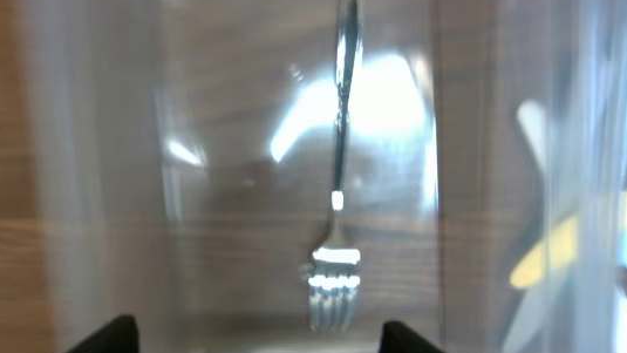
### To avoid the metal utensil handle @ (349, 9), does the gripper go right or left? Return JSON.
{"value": "left"}

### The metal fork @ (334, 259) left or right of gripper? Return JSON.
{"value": "right"}

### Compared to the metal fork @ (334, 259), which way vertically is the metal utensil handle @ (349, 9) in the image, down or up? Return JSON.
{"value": "up"}

